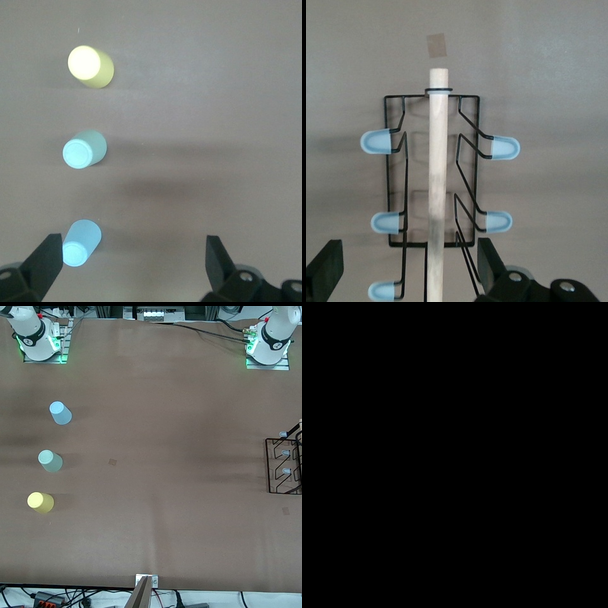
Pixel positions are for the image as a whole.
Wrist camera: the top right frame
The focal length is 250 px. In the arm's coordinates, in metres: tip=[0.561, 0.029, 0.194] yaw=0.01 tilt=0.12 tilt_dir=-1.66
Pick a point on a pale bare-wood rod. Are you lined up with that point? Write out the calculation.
Pale bare-wood rod: pixel (437, 181)
Where the gripper would land: (421, 166)
Gap right in the picture ≈ 0.019 m
Gap up in the picture ≈ 0.033 m (measured in the arm's xy plane; from this camera angle, the point appears below the landing spot)
Picture right, in the arm's axes = (cos(yaw), sin(yaw)) = (cos(0.01), sin(0.01)) = (1.000, 0.010)
Picture up, in the arm's axes = (-sin(yaw), cos(yaw)) = (-0.010, 1.000)
Move = gap right × picture right + gap up × picture up = 0.019 × (1.000, 0.010) + 0.033 × (-0.010, 1.000) = (0.019, 0.033) m
Goal = tip + move = (0.561, 0.029) + (0.019, 0.033) = (0.580, 0.062) m
Distance to move = √(0.019² + 0.033²) = 0.038 m
Lined up (within 0.02 m)? 0.038 ≥ 0.02, so no
